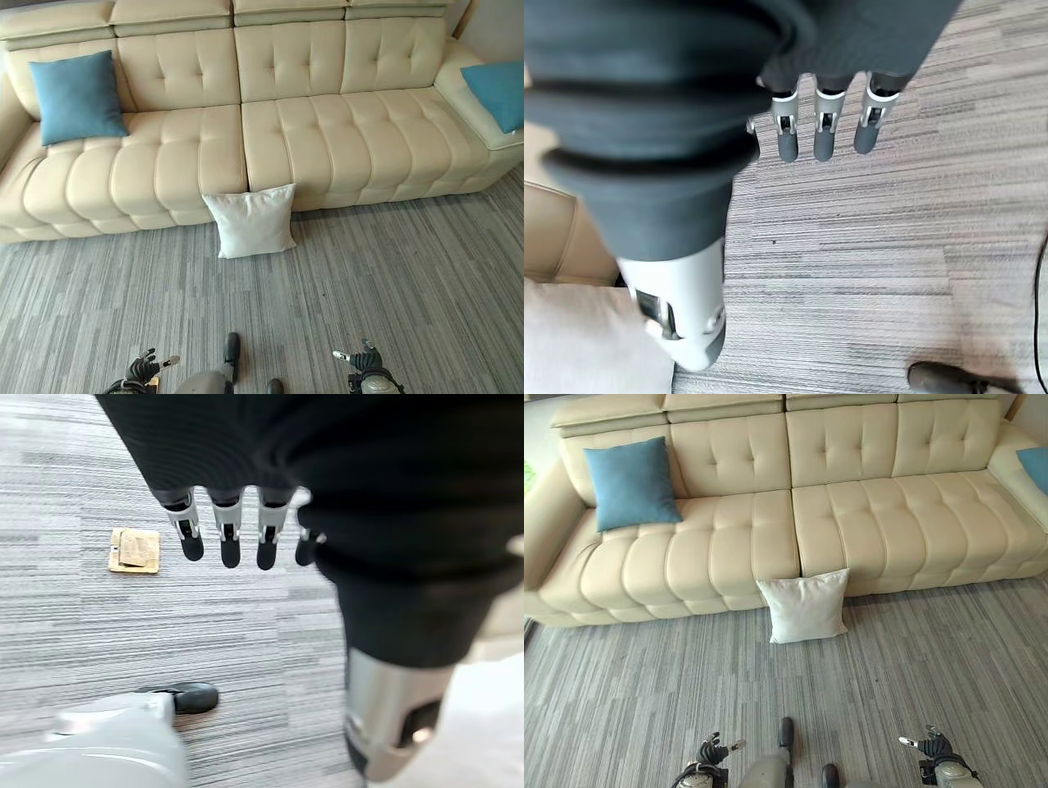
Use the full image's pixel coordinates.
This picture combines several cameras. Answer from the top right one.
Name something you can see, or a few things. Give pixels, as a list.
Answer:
- white cushion (581, 336)

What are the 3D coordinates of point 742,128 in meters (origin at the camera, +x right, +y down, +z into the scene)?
(-0.008, -0.021, 0.066)

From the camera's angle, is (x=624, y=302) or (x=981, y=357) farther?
(x=624, y=302)

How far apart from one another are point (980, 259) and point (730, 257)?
56.7 centimetres

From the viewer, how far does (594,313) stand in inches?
20.15

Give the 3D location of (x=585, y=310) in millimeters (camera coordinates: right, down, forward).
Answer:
(-366, 194, 505)

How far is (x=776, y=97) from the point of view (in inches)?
4.42

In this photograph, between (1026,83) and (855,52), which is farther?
(1026,83)

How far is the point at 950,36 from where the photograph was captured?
66.7 cm

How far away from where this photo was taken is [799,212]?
677 mm

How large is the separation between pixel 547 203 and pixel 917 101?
90.8 cm

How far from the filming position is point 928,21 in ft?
0.224

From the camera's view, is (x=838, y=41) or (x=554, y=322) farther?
(x=554, y=322)

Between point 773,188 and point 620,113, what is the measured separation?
0.677 metres

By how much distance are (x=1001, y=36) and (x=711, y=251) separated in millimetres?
903

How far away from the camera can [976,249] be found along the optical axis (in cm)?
52.8

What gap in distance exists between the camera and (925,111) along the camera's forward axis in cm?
63.5

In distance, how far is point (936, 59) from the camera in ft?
2.173
